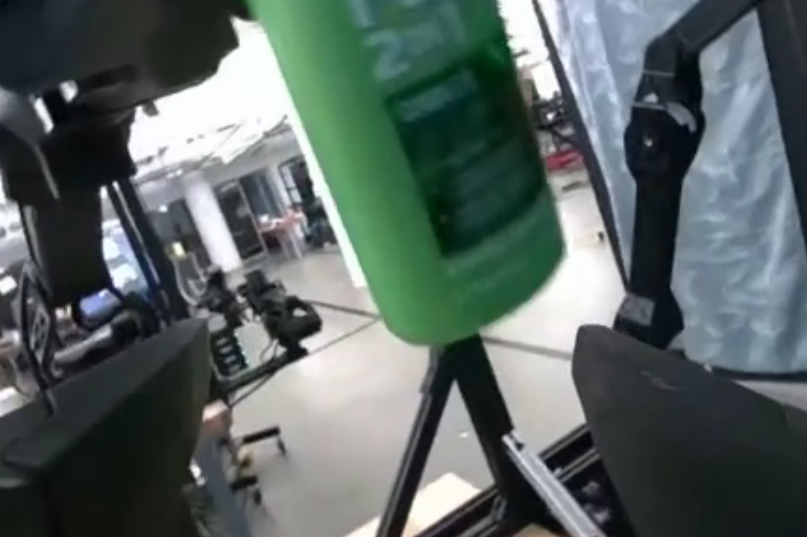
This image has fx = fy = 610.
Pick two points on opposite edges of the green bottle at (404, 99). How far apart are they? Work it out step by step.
True size ≈ 3.5 cm
Endpoints: (311, 138), (510, 56)
Size in the image = √((510 − 311)² + (138 − 56)²) = 215 px
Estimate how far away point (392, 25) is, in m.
0.089
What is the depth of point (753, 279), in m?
2.154
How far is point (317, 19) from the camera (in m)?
0.088
